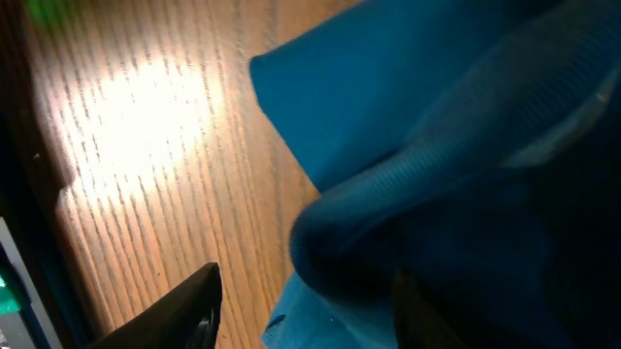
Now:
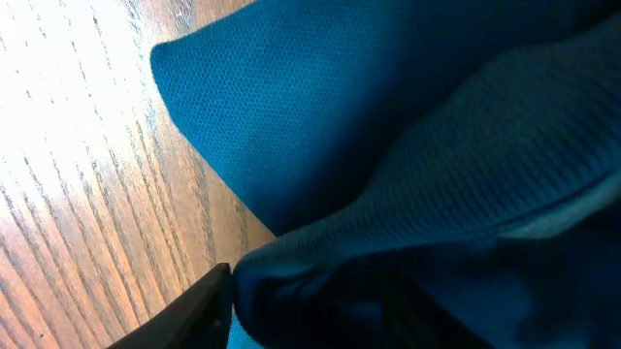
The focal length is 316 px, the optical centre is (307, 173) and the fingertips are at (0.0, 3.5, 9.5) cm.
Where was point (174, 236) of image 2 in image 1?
[253, 203]
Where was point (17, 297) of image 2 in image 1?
[149, 240]
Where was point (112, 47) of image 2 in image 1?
[224, 67]
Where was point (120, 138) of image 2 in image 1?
[224, 126]
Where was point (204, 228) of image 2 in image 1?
[274, 198]
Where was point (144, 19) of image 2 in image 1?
[245, 48]
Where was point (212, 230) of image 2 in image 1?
[280, 200]
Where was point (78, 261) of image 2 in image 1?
[187, 217]
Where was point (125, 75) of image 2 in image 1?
[231, 84]
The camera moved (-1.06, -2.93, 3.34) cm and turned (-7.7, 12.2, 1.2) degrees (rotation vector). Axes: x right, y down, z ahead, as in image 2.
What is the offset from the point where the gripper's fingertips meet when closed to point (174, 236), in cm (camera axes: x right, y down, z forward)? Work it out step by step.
Match in image 1: (253, 203)
Lens distortion: small
Corrected for the turn = (253, 203) rotated by (7.7, -12.2, -1.2) degrees = (181, 163)
Shift in y = 163 - 236 = -73 px
Pixels from centre = 163 - 173 = -10 px
Depth = (focal length · move down - pixels from centre · move ahead) / shift = (316 · (-2.93) - (-10) · 3.34) / (-73) = (-925.88 - (-33.4)) / (-73) = -892.48 / (-73) = 12.2 cm
Right of the camera = (x - centre x) · depth / focal length = (174 - 307) · 12.2 / 316 = -5.1 cm
Down from the camera = (y - centre y) · depth / focal length = (236 - 173) · 12.2 / 316 = 2.4 cm
From the fingertips = (right, down, depth) - fingertips = (-5.1, 2.4, 12.2) - (0.0, 3.5, 9.5) = (-5.1, -1.1, 2.7) cm
Between the fingers? no
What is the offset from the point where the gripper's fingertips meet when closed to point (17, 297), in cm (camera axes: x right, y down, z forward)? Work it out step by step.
Match in image 1: (149, 240)
Lens distortion: small
Corrected for the turn = (149, 240) rotated by (7.7, -12.2, -1.2) degrees = (59, 207)
Shift in y = 207 - 297 = -90 px
Pixels from centre = 207 - 173 = 34 px
Depth = (focal length · move down - pixels from centre · move ahead) / shift = (316 · (-2.93) - 34 · 3.34) / (-90) = (-925.88 - 113.56) / (-90) = -1039.44 / (-90) = 11.5 cm
Right of the camera = (x - centre x) · depth / focal length = (17 - 307) · 11.5 / 316 = -10.6 cm
Down from the camera = (y - centre y) · depth / focal length = (297 - 173) · 11.5 / 316 = 4.5 cm
From the fingertips = (right, down, depth) - fingertips = (-10.6, 4.5, 11.5) - (0.0, 3.5, 9.5) = (-10.6, 1.0, 2.0) cm
Between the fingers? no
